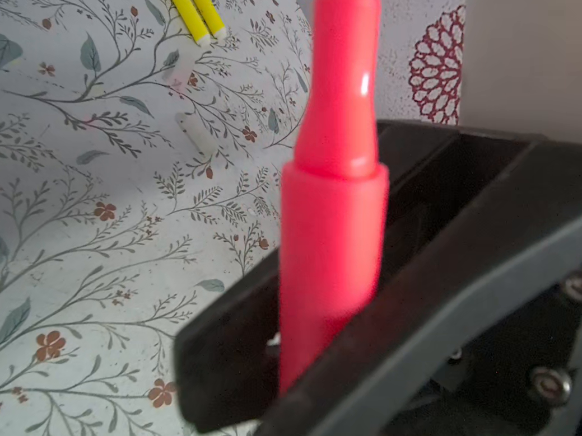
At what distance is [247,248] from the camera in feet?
1.17

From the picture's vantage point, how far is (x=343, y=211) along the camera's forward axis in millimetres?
53

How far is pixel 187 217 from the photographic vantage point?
32.2 cm

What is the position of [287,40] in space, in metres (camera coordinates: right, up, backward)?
(-0.004, 0.235, -0.540)

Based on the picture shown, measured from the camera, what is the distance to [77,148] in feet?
0.92

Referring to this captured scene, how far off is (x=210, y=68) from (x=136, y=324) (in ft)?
0.84

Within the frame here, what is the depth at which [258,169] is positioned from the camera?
1.319ft

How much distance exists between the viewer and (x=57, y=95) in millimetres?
282

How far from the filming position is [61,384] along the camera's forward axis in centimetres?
22.3

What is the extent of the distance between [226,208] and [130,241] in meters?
0.09

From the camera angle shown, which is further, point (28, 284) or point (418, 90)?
point (418, 90)

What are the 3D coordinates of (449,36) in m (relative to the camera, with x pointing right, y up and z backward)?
(0.239, 0.257, -0.557)

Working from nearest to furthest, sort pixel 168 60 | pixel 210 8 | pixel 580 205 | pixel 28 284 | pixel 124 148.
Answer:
pixel 580 205
pixel 28 284
pixel 124 148
pixel 168 60
pixel 210 8

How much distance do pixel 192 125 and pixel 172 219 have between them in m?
0.10

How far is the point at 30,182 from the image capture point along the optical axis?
0.25 meters

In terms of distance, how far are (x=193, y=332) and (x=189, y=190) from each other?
280mm

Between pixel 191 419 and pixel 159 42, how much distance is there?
0.37 meters

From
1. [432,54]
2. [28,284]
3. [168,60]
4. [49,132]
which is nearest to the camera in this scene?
[28,284]

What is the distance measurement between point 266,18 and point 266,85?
0.372 ft

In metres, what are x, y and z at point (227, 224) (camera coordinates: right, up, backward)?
(-0.057, -0.006, -0.348)

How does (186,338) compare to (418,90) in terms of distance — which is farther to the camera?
(418,90)

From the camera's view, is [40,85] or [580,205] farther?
[40,85]

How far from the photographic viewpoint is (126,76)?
32.8 centimetres
